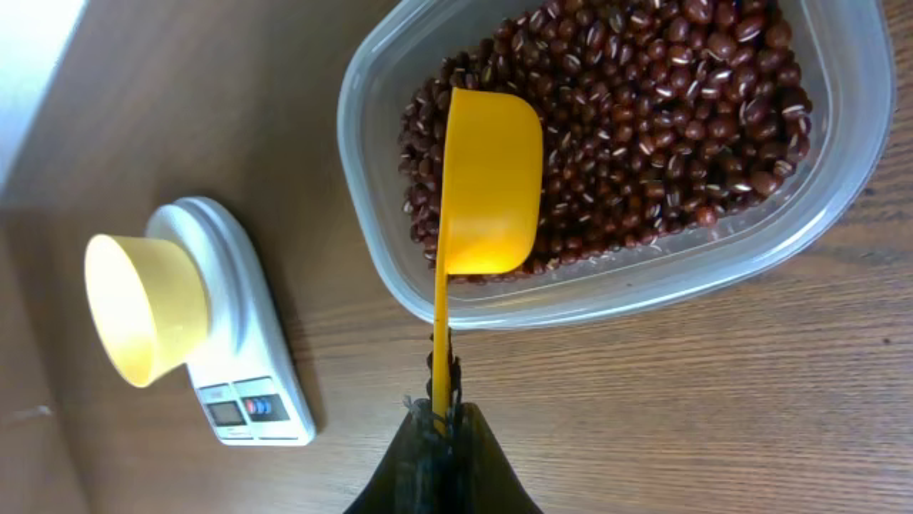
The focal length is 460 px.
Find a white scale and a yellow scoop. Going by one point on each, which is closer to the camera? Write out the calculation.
White scale: pixel (238, 366), depth ≈ 38.0 cm
Yellow scoop: pixel (492, 144), depth ≈ 14.6 cm
Depths: 14.6 < 38.0
Answer: yellow scoop
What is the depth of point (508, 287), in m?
0.174
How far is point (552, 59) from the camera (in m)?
0.164
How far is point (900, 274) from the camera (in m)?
0.152
